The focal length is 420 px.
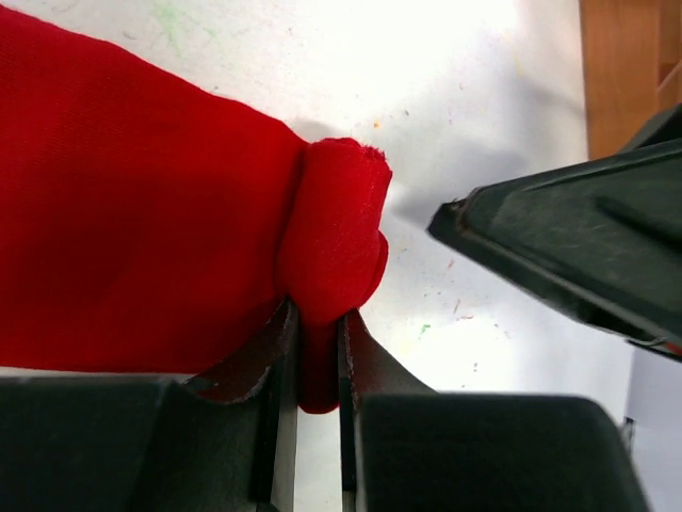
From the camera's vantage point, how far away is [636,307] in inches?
4.30

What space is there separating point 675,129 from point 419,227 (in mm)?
111

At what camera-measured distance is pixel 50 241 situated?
0.325 feet

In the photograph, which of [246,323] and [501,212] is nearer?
[501,212]

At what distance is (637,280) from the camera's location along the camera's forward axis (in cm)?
11.2

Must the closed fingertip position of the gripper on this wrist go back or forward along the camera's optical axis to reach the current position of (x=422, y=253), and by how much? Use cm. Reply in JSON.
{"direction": "forward", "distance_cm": 6.4}

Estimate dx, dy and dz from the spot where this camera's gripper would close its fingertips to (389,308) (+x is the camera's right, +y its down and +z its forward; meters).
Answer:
(0.030, 0.006, 0.051)

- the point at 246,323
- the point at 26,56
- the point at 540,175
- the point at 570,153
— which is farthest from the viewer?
the point at 570,153

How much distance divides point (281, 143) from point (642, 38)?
31.0 centimetres

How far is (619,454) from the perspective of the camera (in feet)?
0.10

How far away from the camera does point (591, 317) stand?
17.0cm

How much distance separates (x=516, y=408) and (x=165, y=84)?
4.63 inches

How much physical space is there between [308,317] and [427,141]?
11.8 cm

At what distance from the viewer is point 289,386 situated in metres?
0.10

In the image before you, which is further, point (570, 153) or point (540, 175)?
point (570, 153)

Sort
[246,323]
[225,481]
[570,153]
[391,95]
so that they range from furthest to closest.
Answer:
1. [570,153]
2. [391,95]
3. [246,323]
4. [225,481]

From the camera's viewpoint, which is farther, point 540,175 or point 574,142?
point 574,142

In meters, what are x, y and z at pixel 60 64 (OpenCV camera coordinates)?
(-0.065, -0.045, 0.096)

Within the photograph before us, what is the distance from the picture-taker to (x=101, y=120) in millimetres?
103

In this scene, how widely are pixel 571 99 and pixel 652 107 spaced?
0.188 feet

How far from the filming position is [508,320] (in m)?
0.29

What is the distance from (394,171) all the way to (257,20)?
0.09m

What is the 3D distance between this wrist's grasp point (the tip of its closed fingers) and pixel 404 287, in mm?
69

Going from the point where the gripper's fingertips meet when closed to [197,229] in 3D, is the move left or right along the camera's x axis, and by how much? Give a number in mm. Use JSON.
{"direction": "left", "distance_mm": 37}

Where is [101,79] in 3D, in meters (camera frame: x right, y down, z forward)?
(-0.059, -0.044, 0.102)

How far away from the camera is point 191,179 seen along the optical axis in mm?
121

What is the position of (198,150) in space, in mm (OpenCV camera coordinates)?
(-41, -32, 122)
